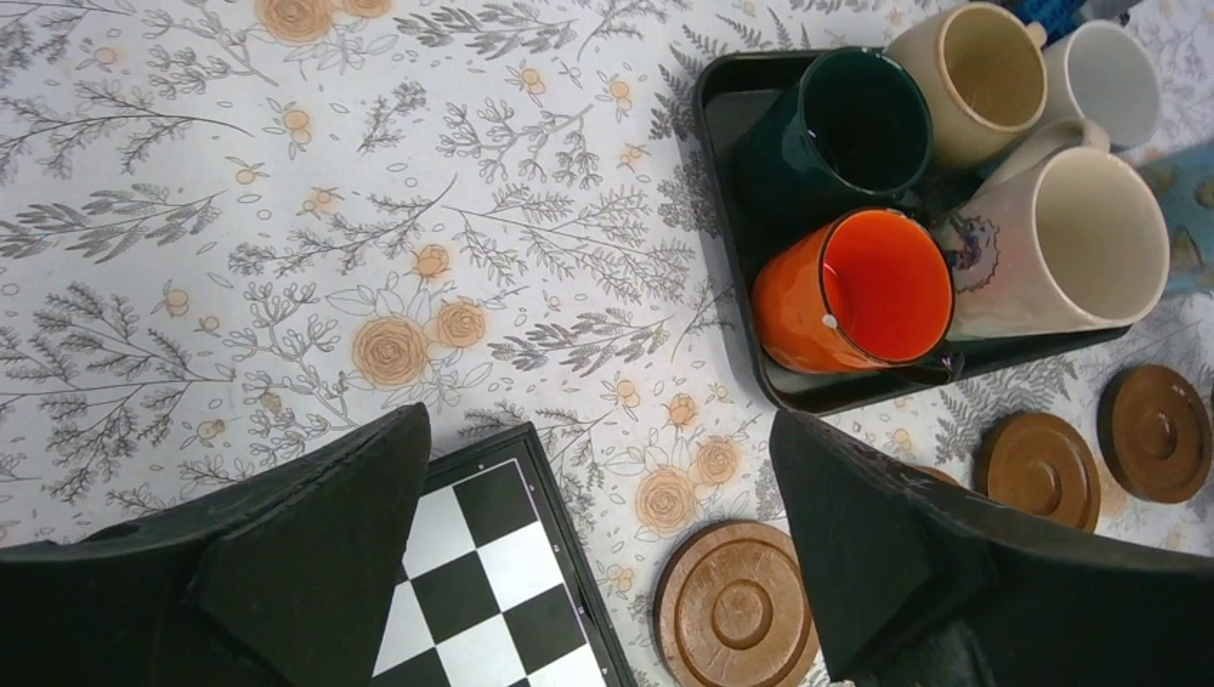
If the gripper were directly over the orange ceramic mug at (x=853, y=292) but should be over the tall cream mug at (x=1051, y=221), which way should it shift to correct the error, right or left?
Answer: Right
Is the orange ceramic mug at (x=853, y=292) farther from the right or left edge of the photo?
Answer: Left
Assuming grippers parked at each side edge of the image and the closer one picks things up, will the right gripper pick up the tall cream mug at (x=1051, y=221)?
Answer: Yes
